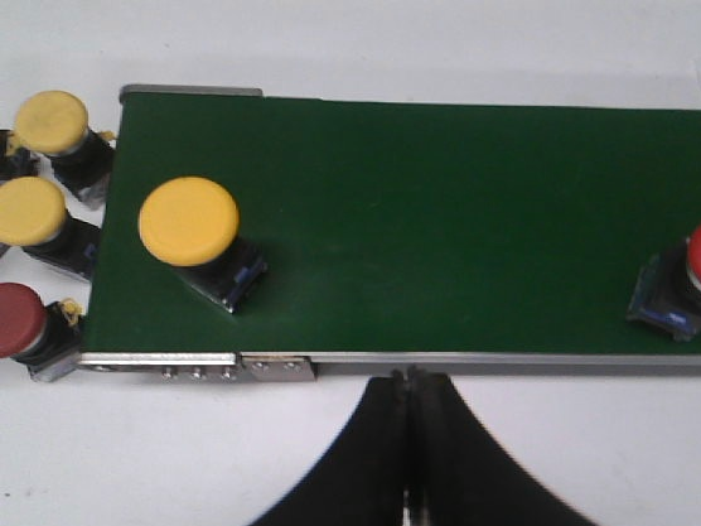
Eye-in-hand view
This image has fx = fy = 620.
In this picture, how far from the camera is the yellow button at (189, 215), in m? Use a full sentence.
The estimated depth of the yellow button at (189, 215) from the camera is 0.264 m.

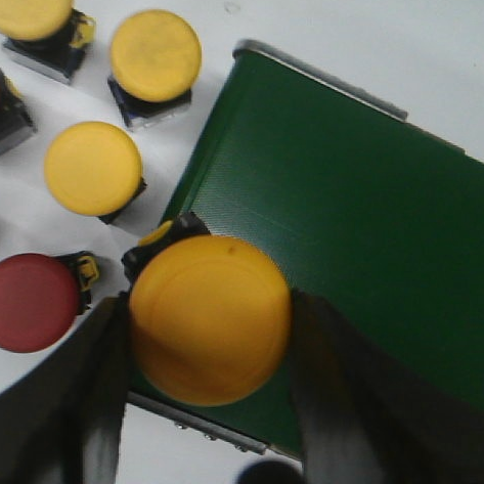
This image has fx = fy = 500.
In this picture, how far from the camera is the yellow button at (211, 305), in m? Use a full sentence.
The estimated depth of the yellow button at (211, 305) from the camera is 0.115 m.

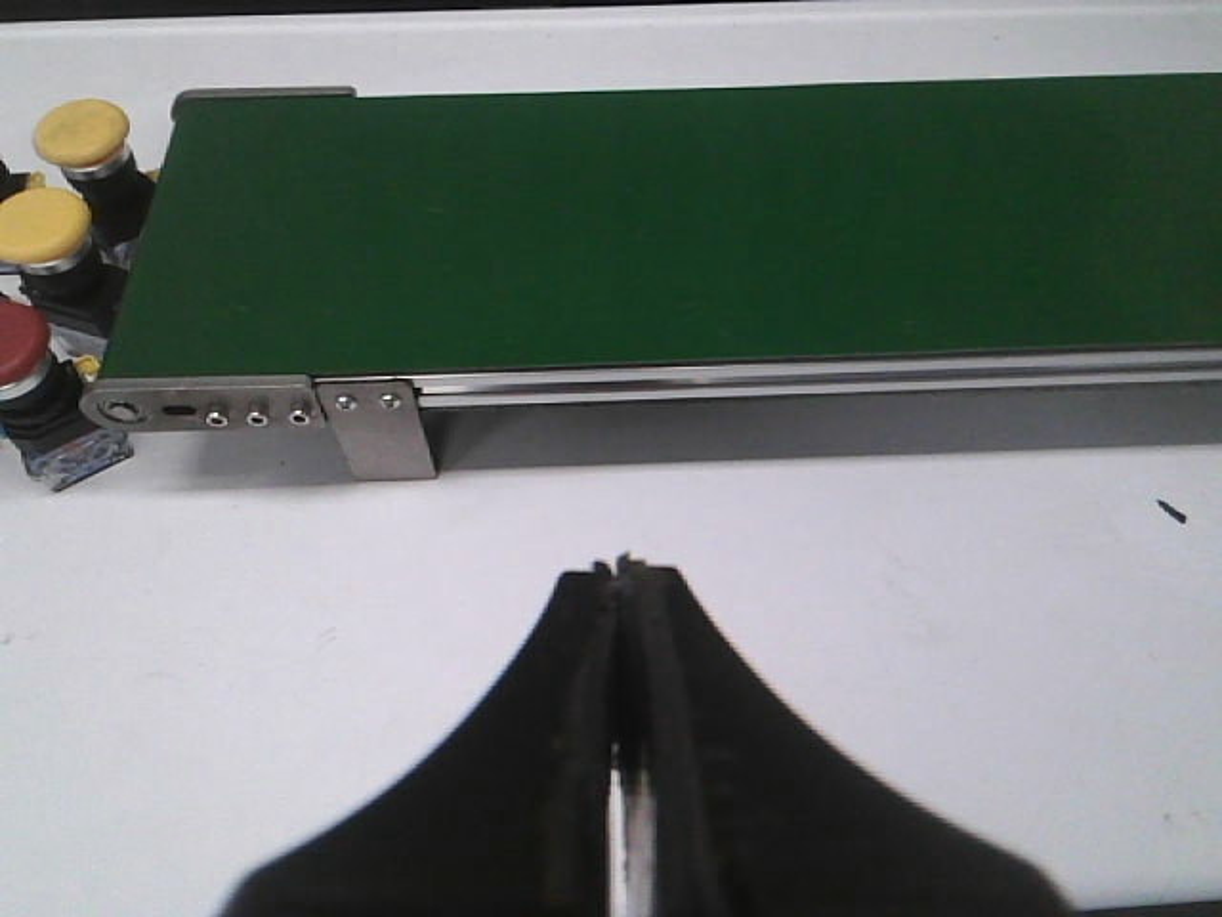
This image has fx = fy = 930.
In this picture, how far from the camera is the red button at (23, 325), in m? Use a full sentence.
The estimated depth of the red button at (23, 325) from the camera is 0.334 m.

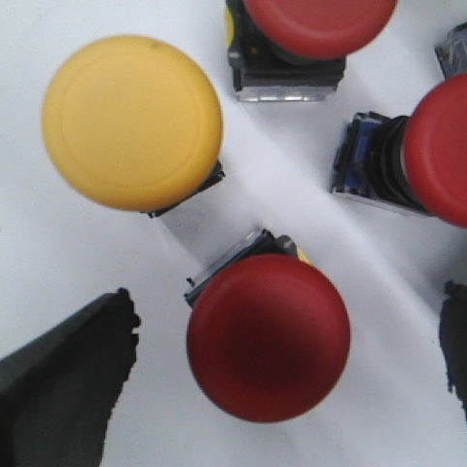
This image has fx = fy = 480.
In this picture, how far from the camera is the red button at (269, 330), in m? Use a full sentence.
The estimated depth of the red button at (269, 330) from the camera is 0.108 m.

